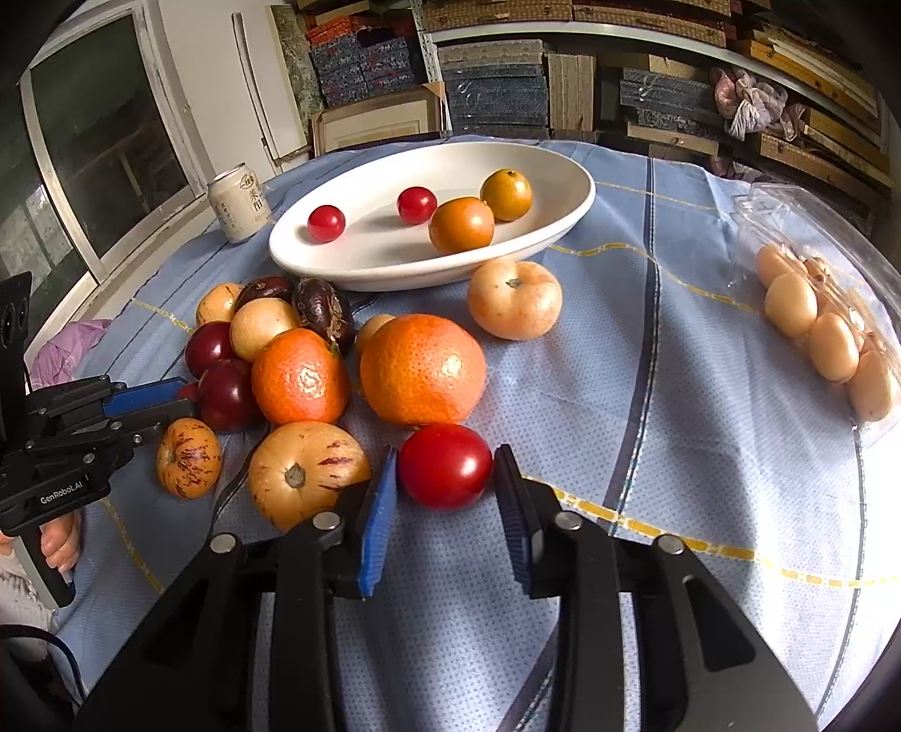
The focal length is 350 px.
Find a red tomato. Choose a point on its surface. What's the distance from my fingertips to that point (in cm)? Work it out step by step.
Where the fingertips would meet: pixel (447, 465), depth ≈ 12.9 cm
Red tomato: pixel (445, 464), depth ≈ 10.6 cm
Ahead = object depth − fingertip depth = 10.6 − 12.9 = -2.3 cm
Right of the fingertips ≈ -0.1 cm
Down from the fingertips ≈ -0.7 cm
Straight-line distance = √(ahead² + right² + down²) = √((-2.3)² + (-0.1)² + (-0.7)²) = 2.4 cm
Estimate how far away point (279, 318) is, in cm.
15.8
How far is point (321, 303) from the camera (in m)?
0.161
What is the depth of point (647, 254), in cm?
19.5
